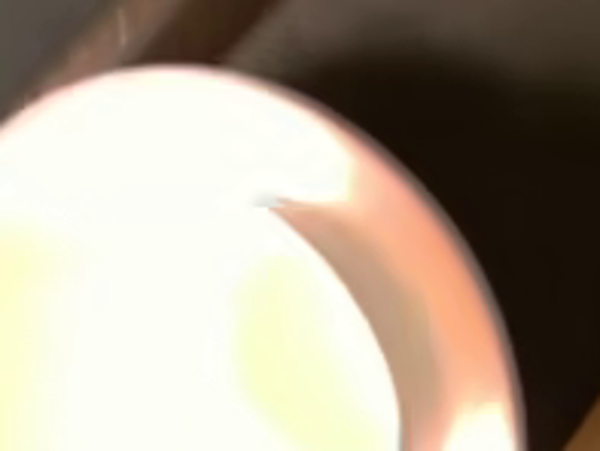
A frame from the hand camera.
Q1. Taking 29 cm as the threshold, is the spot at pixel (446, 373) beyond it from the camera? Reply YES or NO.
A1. NO

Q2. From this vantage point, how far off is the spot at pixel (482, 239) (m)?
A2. 0.193 m

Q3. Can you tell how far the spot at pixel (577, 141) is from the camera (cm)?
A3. 18.5 cm

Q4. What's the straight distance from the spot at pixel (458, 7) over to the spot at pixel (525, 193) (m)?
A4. 0.038 m

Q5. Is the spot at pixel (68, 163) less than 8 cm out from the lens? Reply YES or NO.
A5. NO

